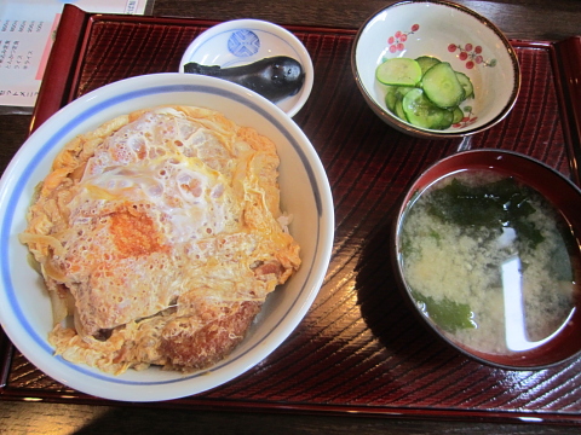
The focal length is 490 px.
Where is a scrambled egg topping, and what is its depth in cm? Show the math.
Location: (159, 239)
Edges: (74, 360), (239, 126)
Apparent size = √((239 - 74)² + (360 - 126)²) = 286 px
Real size ≈ 15.0 cm
Depth = focal length × real size / apparent size = 490 × 15.0 / 286 = 25.7 cm
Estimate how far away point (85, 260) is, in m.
0.246
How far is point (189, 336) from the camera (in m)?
0.248
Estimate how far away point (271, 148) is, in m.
0.282
